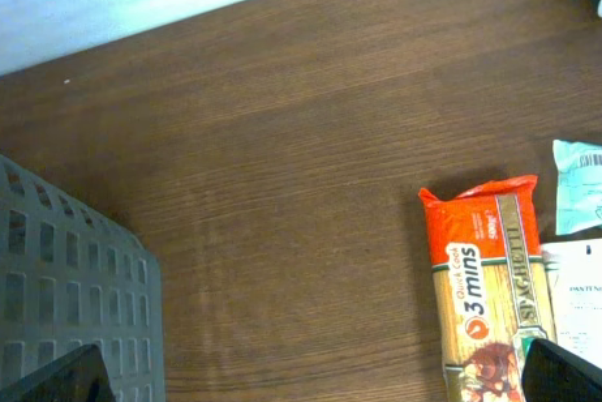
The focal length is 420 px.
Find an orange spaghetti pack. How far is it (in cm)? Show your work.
Position in the image: (489, 272)
Endpoints: (440, 324), (550, 309)
Span in the image = √((550 - 440)² + (324 - 309)²) = 111 px
Physical span ≈ 8.1 cm
Depth = focal length · physical span / span in the image = 420 · 8.1 / 111 = 30.6 cm
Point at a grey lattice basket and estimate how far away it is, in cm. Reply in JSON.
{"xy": [31, 278], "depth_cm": 23.2}
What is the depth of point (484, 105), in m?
0.396
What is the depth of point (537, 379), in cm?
9.1
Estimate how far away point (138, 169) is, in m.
0.455
